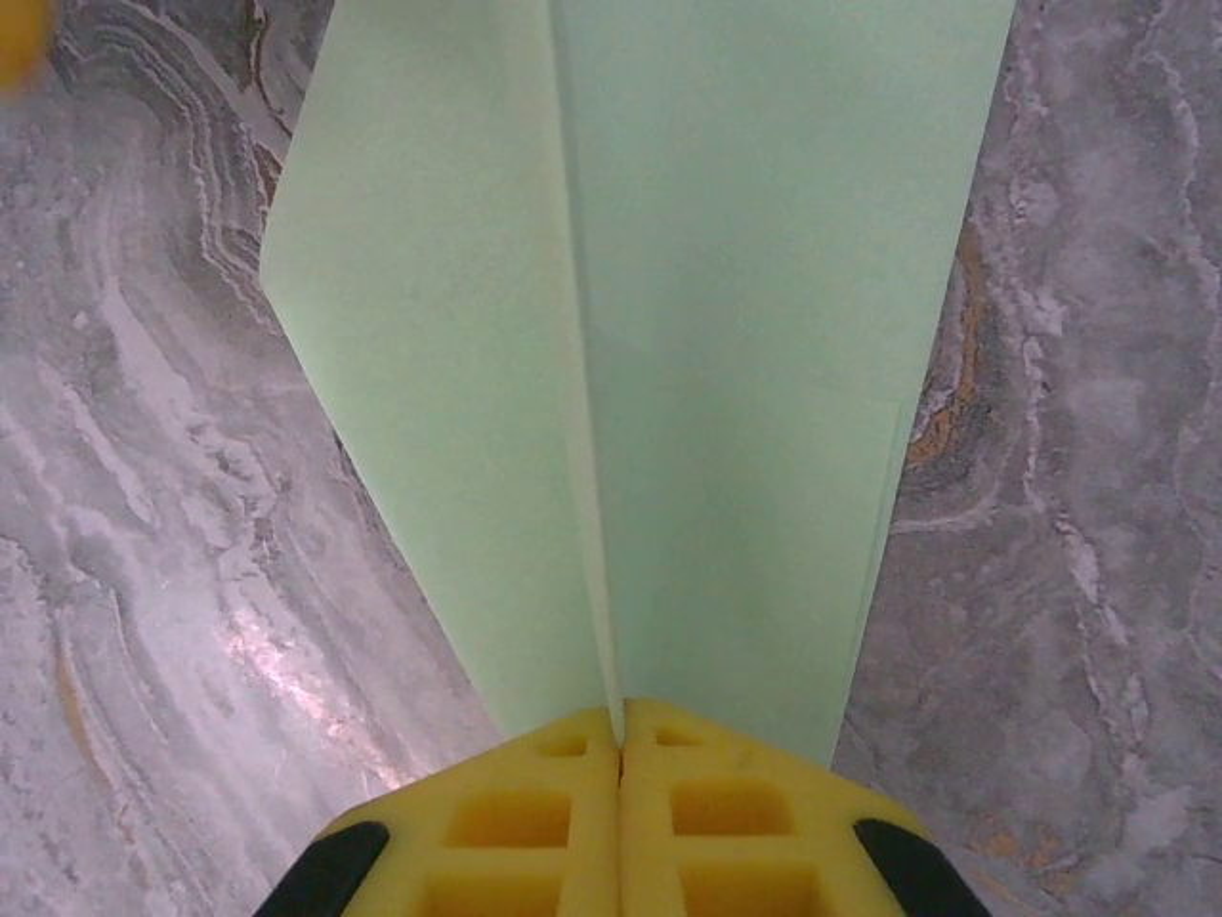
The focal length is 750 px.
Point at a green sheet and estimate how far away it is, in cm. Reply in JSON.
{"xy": [608, 306], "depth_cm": 10.3}
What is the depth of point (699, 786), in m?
0.071
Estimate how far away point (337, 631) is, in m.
0.107
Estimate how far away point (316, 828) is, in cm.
10.5
